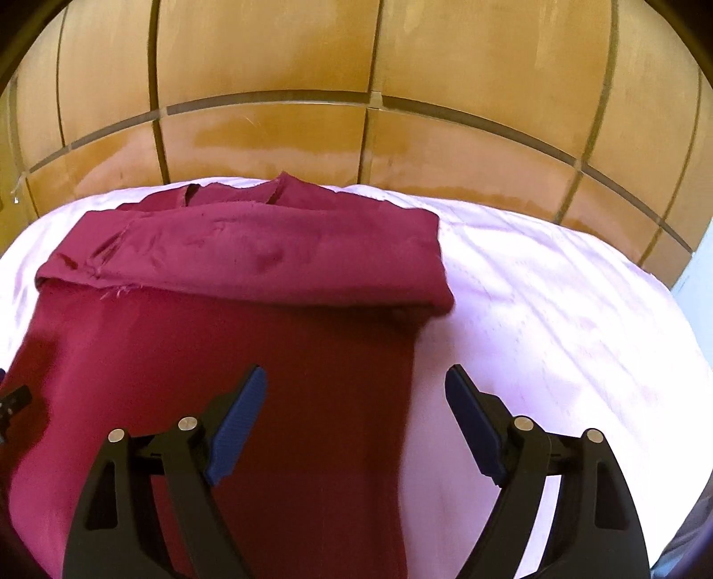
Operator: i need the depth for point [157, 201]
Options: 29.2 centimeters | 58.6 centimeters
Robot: 29.2 centimeters
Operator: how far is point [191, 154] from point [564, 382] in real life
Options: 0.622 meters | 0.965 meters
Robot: 0.622 meters
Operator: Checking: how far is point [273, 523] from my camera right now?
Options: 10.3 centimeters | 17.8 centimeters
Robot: 10.3 centimeters
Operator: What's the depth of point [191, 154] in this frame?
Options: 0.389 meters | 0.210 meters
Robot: 0.389 meters
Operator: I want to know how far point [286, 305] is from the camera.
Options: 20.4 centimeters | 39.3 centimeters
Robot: 20.4 centimeters
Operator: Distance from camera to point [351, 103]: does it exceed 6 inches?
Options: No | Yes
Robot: Yes
